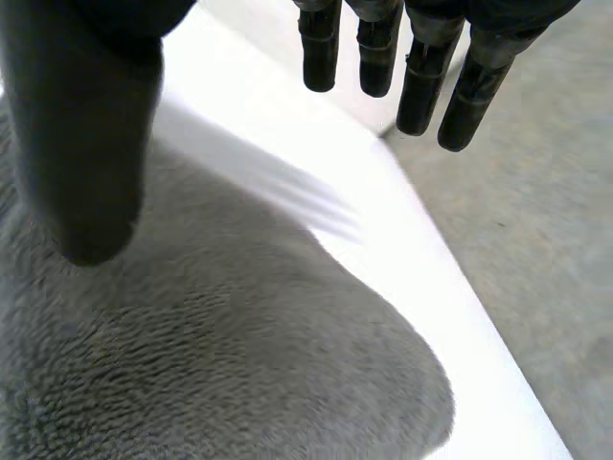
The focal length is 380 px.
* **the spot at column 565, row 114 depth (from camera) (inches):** 25
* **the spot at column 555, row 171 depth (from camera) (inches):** 24
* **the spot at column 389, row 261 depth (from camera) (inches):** 19
